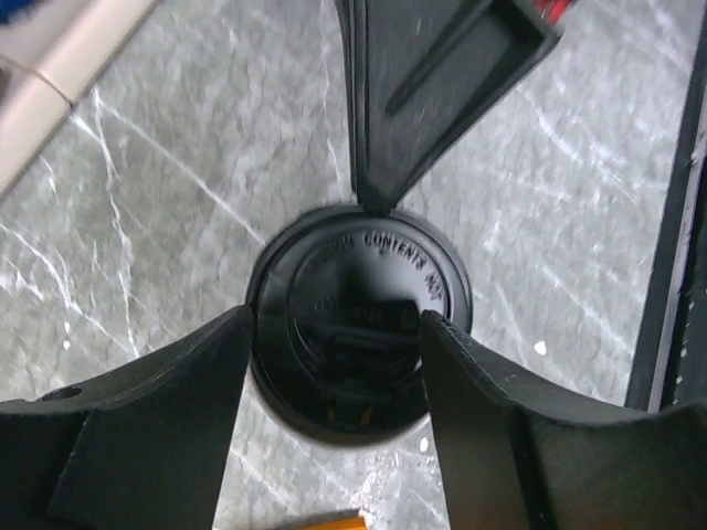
Of pixel column 95, row 382 and pixel column 208, row 474, the camera is closer to pixel column 95, row 382.
Seen from the camera, pixel column 581, row 258 lies at a depth of 0.320 m.
Pixel column 367, row 103 appears at a camera distance of 0.141 m.
The distance between the lens and pixel column 458, row 288 is 0.166 m.
Pixel column 252, row 169 sits 0.290 m from the camera.
In this image, the depth of pixel column 82, row 490 is roughly 0.061 m.
